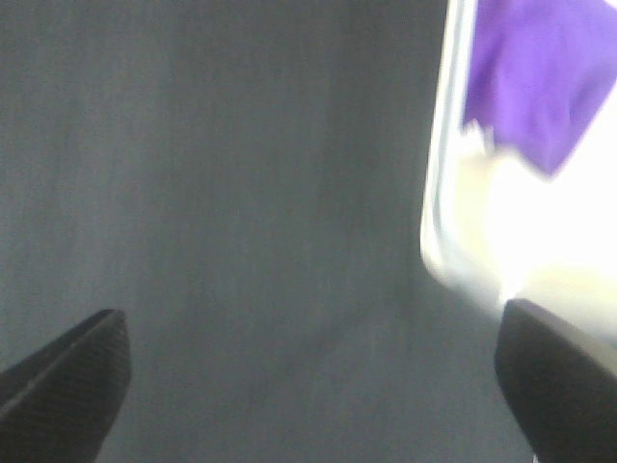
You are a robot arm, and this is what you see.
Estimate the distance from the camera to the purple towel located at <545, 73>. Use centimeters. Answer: 41.2 cm
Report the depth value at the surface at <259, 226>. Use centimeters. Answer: 42.1 cm
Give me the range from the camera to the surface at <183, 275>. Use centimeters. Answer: 41.9 cm
